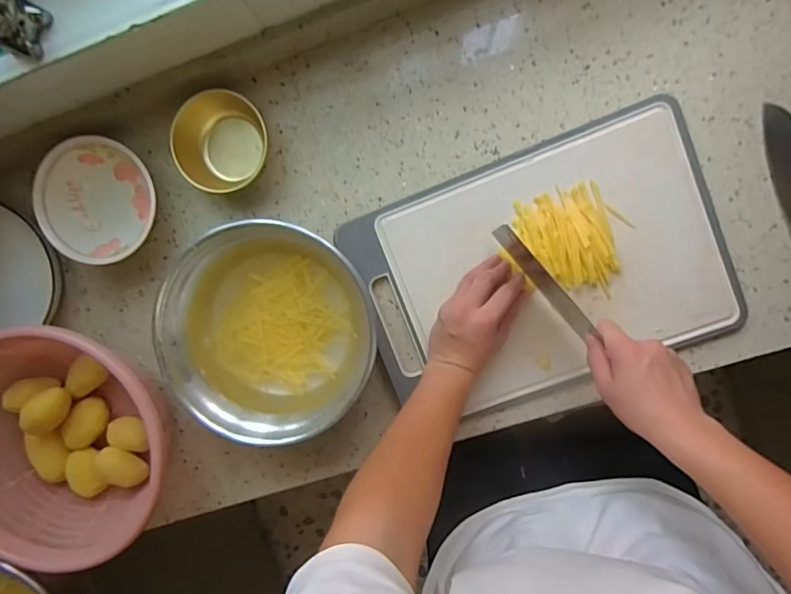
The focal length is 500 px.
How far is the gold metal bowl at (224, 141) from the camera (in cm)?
60.3
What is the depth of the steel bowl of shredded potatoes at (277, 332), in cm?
60.1
